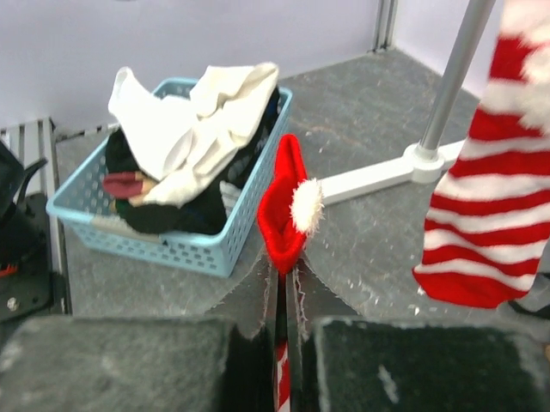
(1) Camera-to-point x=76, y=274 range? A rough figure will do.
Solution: Around 444 mm.
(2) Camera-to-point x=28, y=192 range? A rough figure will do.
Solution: Around 547 mm.
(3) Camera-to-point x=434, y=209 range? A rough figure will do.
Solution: Around 216 mm.
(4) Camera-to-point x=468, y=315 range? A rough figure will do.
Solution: Around 378 mm.
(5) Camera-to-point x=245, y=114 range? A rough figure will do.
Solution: Around 424 mm.
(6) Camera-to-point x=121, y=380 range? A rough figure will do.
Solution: Around 30 mm.
